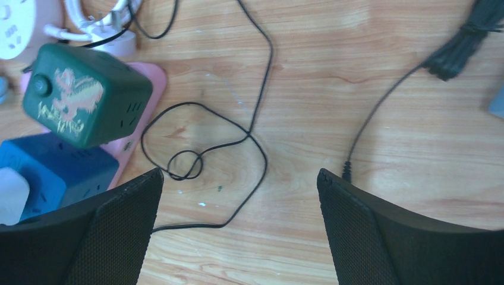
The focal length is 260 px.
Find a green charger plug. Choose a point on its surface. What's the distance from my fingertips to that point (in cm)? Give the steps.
Where the fingertips would meet: pixel (239, 174), depth ~ 14.9 cm
Green charger plug: pixel (88, 93), depth ~ 16.2 cm
Forward = object depth - fingertip depth = 16.2 - 14.9 = 1.3 cm
Right of the fingertips ~ -9.7 cm
Down from the fingertips ~ -5.0 cm
Total distance = sqrt(forward**2 + right**2 + down**2) = sqrt(1.3**2 + (-9.7)**2 + (-5.0)**2) = 11.0 cm
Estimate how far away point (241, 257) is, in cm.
23.1
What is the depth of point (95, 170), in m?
0.21
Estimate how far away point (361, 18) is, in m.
0.18
